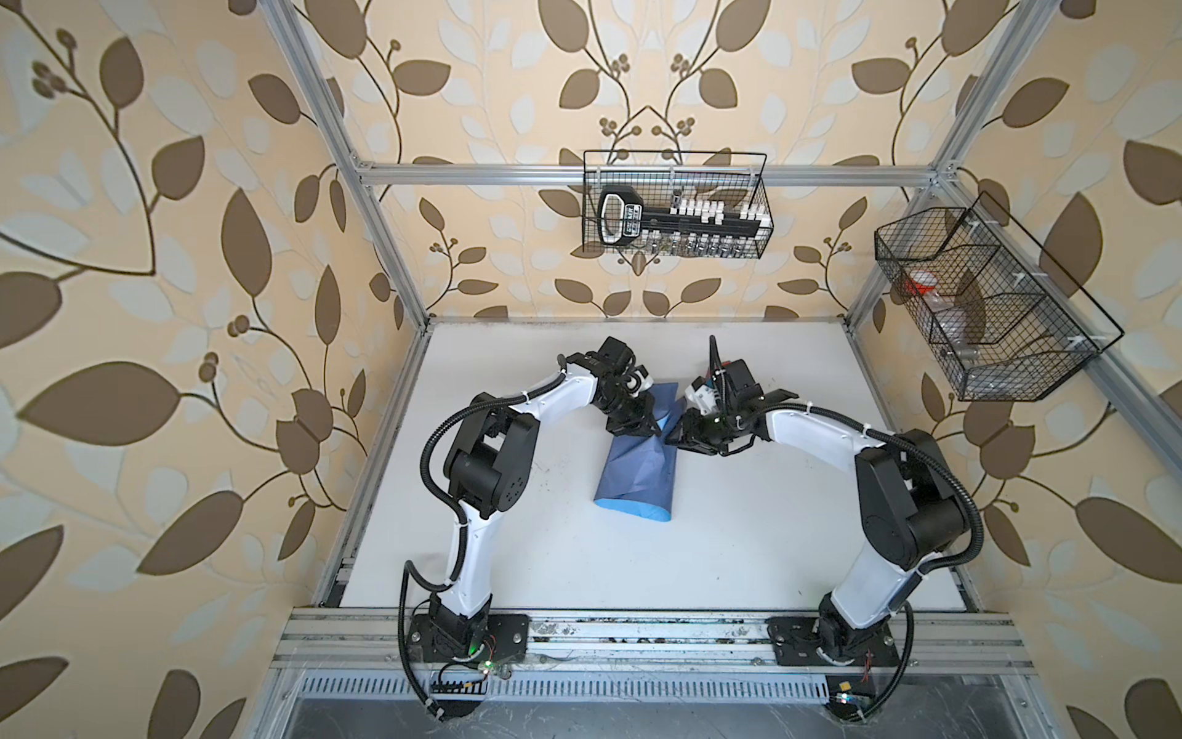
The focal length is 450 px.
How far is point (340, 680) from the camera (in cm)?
71.8
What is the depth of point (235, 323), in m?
0.660
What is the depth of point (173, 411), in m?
0.569
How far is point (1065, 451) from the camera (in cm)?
68.5
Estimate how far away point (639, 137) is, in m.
0.889
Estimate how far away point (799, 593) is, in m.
0.802
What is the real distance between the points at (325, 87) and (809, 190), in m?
0.967
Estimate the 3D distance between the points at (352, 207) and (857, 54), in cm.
101.4
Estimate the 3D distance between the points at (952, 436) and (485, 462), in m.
0.916
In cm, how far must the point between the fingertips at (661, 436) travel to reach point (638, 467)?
9.0
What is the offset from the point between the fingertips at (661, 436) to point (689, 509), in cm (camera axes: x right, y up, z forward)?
5.3, -14.3, -1.8
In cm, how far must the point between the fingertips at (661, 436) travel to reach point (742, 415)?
24.8
